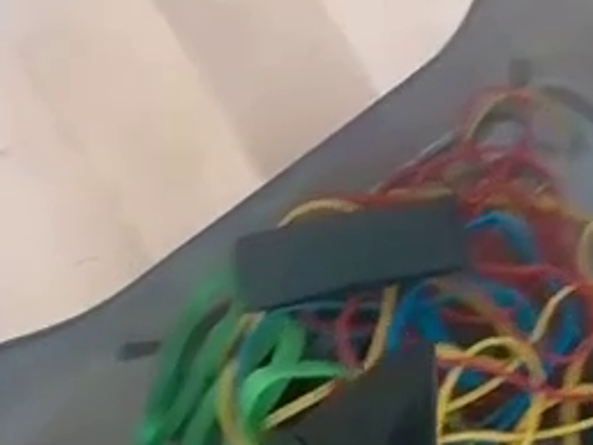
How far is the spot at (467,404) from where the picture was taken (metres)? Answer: About 0.19 m from the camera.
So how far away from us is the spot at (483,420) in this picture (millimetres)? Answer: Around 189 mm.
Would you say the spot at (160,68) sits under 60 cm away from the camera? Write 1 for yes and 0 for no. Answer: 1
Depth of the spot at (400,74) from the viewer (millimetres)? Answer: Somewhere near 238 mm.
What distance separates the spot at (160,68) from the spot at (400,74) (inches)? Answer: 3 in
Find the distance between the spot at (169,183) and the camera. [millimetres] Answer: Its depth is about 260 mm.
